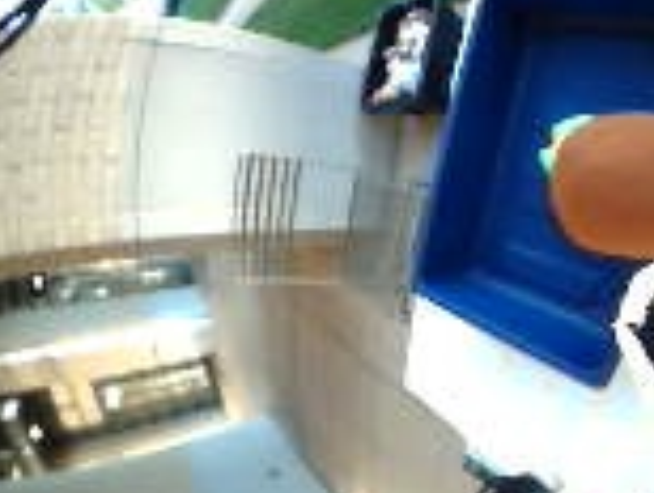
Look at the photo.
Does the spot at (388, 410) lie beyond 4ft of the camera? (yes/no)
Yes.
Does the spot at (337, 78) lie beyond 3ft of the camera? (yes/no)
Yes.
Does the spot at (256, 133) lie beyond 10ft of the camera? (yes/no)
No.
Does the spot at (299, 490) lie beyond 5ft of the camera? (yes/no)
Yes.
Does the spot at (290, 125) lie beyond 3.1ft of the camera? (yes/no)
Yes.
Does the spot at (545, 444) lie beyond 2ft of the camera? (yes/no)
No.
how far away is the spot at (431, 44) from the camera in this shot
3.6ft.
